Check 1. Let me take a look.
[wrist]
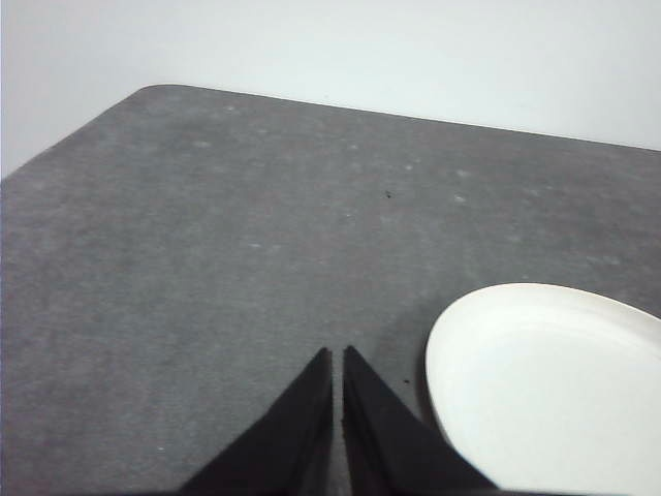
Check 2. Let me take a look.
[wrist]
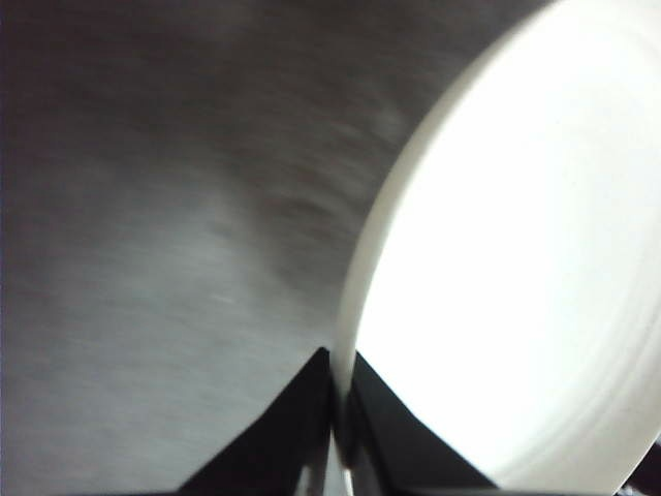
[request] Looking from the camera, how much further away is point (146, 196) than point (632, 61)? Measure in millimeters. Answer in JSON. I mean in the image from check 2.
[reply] {"estimate_mm": 22}
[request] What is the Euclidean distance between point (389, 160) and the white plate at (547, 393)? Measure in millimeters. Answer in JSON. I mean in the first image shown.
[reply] {"estimate_mm": 341}
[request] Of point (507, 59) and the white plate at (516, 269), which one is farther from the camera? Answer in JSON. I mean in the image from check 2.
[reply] {"estimate": "white plate at (516, 269)"}
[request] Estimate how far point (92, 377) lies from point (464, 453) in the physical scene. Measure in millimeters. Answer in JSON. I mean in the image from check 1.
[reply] {"estimate_mm": 197}
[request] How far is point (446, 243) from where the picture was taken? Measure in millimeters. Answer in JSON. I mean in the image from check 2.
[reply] {"estimate_mm": 127}
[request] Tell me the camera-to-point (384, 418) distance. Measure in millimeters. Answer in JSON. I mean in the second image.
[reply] {"estimate_mm": 85}
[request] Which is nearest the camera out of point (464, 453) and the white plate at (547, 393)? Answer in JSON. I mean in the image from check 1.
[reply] {"estimate": "point (464, 453)"}
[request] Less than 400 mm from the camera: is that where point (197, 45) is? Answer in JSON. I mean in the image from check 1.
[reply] {"estimate": false}
